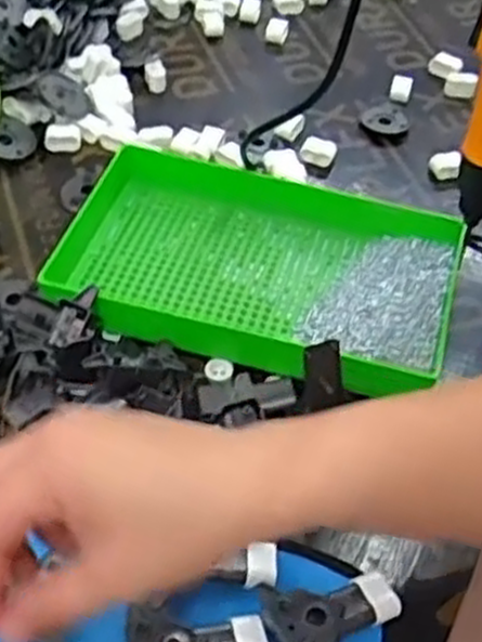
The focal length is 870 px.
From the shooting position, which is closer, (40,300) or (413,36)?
(40,300)

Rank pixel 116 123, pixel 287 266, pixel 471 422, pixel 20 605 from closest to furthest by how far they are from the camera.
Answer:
pixel 20 605 → pixel 471 422 → pixel 287 266 → pixel 116 123

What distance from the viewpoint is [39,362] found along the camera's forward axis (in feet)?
1.672

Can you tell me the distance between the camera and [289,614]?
39.8 centimetres

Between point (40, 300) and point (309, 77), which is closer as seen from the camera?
point (40, 300)

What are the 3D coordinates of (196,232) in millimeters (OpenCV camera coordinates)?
(-30, -59, 603)

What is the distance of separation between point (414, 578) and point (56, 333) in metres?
0.251

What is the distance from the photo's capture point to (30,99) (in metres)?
0.682

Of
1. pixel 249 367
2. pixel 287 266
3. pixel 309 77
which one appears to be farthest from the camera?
pixel 309 77

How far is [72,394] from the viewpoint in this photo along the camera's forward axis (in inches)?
19.47

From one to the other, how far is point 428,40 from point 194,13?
21.5 cm

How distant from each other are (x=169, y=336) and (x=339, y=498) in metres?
0.214

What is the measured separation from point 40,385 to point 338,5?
1.718ft

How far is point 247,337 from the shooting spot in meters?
0.506

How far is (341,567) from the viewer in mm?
436

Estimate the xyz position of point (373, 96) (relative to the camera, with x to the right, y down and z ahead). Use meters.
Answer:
(0.111, -0.186, 0.744)

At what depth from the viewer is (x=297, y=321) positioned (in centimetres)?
54.7

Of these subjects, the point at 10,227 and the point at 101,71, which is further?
the point at 101,71

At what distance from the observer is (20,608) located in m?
0.317

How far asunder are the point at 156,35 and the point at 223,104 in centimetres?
12.2

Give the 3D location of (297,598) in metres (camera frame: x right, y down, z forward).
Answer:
(0.027, 0.133, 0.403)

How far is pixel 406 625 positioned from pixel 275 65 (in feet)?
1.701

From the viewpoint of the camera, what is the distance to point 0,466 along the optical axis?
1.036 ft
